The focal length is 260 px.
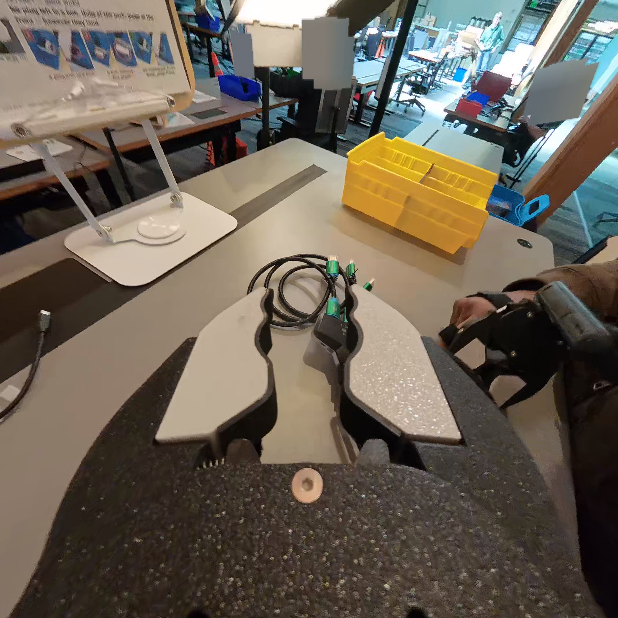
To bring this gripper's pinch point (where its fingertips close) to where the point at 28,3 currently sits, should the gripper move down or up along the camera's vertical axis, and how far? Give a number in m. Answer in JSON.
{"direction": "up", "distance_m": 0.287}

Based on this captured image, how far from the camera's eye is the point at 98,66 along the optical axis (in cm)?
31.2

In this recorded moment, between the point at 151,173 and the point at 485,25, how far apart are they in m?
6.27

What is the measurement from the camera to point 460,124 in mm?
3752

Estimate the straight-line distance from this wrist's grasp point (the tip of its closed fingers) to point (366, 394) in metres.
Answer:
0.08

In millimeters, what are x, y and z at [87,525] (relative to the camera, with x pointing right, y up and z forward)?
(-41, -40, 48)

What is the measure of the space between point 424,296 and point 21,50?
568 mm

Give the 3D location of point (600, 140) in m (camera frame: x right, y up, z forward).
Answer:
(1.377, 0.794, 1.225)

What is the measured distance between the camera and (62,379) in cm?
27.5

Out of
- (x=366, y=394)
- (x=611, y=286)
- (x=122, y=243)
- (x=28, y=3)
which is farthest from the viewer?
(x=122, y=243)

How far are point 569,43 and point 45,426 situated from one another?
658.0 cm

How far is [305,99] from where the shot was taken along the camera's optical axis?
2066mm

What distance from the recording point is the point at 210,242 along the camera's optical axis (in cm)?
43.8

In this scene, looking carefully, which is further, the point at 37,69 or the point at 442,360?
the point at 37,69

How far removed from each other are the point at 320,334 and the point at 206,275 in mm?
210

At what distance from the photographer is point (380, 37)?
488.0cm

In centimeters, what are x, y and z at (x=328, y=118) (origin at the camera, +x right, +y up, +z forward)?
(13.6, 130.7, 178.0)

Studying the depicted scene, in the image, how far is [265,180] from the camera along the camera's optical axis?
60.7 cm

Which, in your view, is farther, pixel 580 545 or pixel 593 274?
pixel 593 274

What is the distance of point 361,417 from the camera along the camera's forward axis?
0.227ft

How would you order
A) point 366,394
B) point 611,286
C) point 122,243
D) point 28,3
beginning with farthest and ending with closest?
1. point 122,243
2. point 611,286
3. point 28,3
4. point 366,394

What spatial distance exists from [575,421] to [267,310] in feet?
1.41

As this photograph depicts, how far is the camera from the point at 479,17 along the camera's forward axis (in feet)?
15.17

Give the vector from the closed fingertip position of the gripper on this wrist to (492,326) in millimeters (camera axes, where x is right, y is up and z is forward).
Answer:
(191, -28, 125)

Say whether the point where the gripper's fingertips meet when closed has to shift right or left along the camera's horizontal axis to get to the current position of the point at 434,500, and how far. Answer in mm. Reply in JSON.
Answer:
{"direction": "right", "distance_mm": 24}

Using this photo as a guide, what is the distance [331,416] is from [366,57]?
6.75 meters

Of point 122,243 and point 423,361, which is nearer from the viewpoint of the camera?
point 423,361
